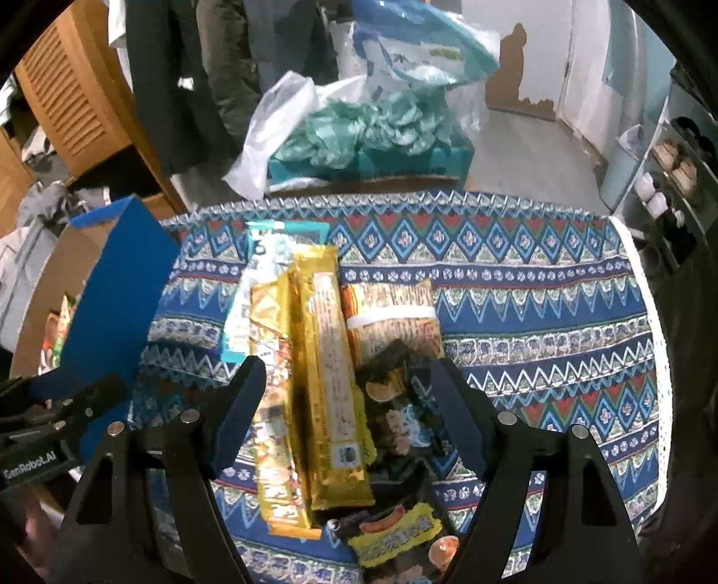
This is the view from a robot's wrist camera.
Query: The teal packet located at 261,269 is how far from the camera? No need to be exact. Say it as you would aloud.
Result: two hundred sixty-four millimetres
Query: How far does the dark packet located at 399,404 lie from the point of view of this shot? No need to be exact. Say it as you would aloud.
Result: one hundred ninety-three millimetres
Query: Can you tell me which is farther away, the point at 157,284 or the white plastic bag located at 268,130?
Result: the white plastic bag located at 268,130
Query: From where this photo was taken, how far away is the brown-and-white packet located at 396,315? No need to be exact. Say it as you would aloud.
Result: two hundred eleven millimetres
